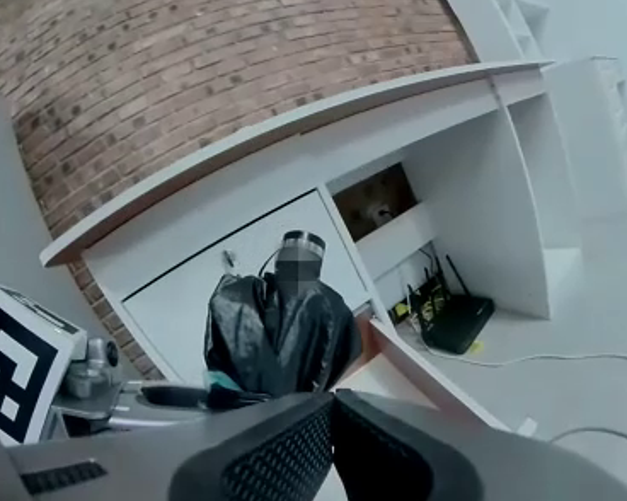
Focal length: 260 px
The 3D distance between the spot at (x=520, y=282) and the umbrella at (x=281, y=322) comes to 80.3 centimetres.
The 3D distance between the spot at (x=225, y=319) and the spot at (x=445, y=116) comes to 51.0 centimetres.
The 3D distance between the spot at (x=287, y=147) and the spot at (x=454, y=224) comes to 67.8 centimetres.
